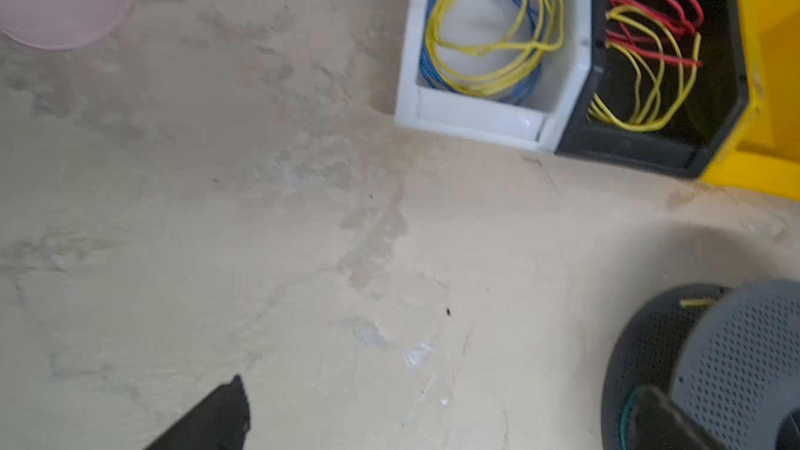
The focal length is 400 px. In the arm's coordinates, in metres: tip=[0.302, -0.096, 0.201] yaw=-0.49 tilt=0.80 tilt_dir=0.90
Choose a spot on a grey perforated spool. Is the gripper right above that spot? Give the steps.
Grey perforated spool: at (787, 368)
Spot straight below the gripper: (385, 354)
Offset right in the image ~ 0.244 m
Offset up in the image ~ -0.009 m
Image right, in the arm's axes = (cos(yaw), sin(yaw)) = (cos(-0.49), sin(-0.49)) = (0.882, -0.471)
Image up, in the arm's axes = (-sin(yaw), cos(yaw)) = (0.471, 0.882)
Move = offset right * image right + offset up * image up = 0.244 * (0.882, -0.471) + (-0.009) * (0.471, 0.882) = (0.211, -0.123) m
Goal = tip + move = (0.302, -0.096) + (0.211, -0.123) = (0.513, -0.219) m
Length of the move = sqrt(0.211**2 + (-0.123)**2) = 0.244 m
Lined up (within 0.02 m)? 0.244 >= 0.02, so no
